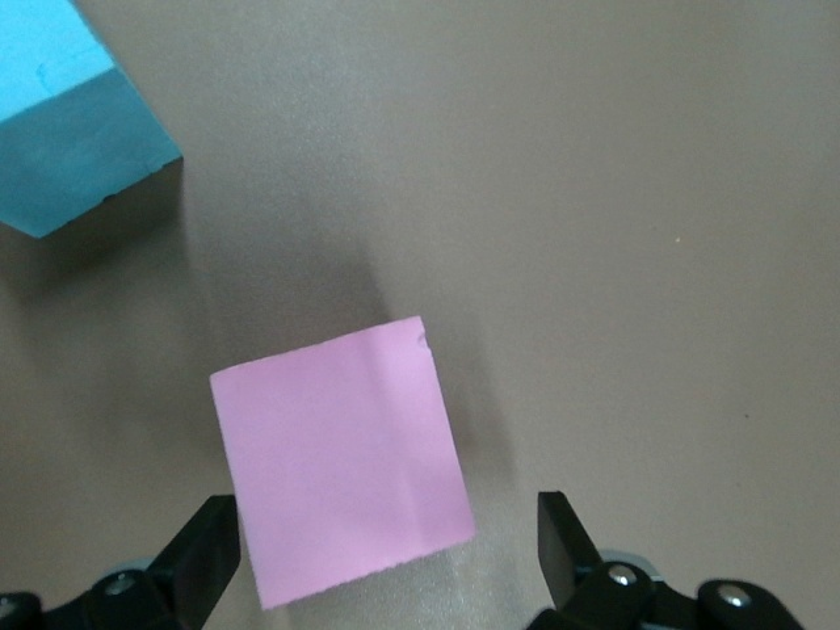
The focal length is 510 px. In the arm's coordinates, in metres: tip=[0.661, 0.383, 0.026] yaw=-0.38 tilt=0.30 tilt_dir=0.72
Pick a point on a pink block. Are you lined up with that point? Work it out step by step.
Pink block: pixel (343, 458)
Spot straight below the gripper: (389, 501)
Gap right in the picture ≈ -0.015 m
Gap up in the picture ≈ 0.018 m
Picture right, in the arm's axes = (cos(yaw), sin(yaw)) = (cos(-0.38), sin(-0.38)) = (0.929, -0.371)
Picture up, in the arm's axes = (-sin(yaw), cos(yaw)) = (0.371, 0.929)
Move = gap right × picture right + gap up × picture up = -0.015 × (0.929, -0.371) + 0.018 × (0.371, 0.929) = (-0.007, 0.022) m
New position = tip + move = (0.661, 0.383) + (-0.007, 0.022) = (0.654, 0.405) m
Length of the move = √((-0.007)² + 0.022²) = 0.023 m
Lined up (within 0.02 m)? 0.023 ≥ 0.02, so no
